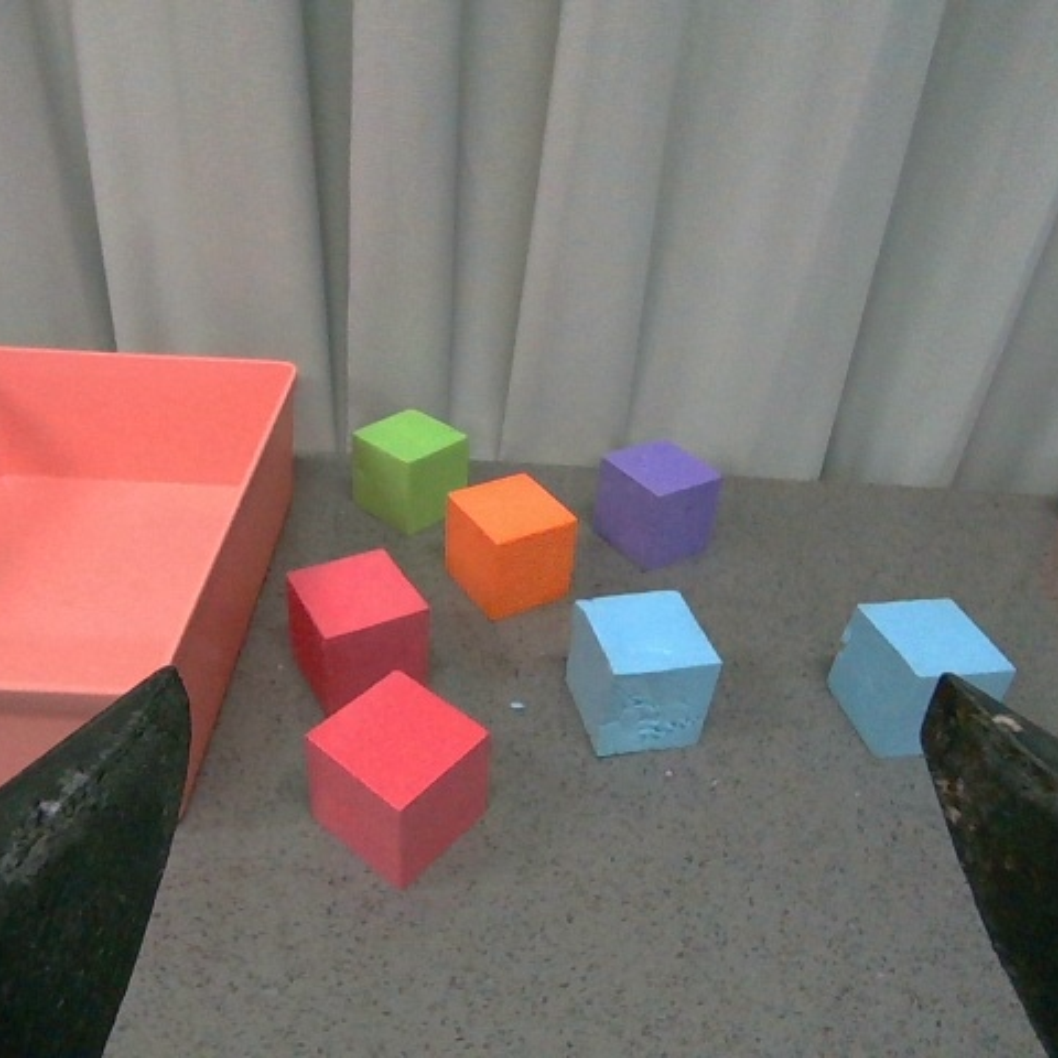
Tell me the width of the smooth block near <397, 761> in the real world. I need it in inches. Number only.
3.1
Given the smooth block near <397, 761> and the red cube near <360, 618>, return the one closer to the camera.
smooth block
Please compute the straight-line distance between the red cube near <360, 618> and the smooth block near <397, 761>. I need it in inches. Number only.
3.9
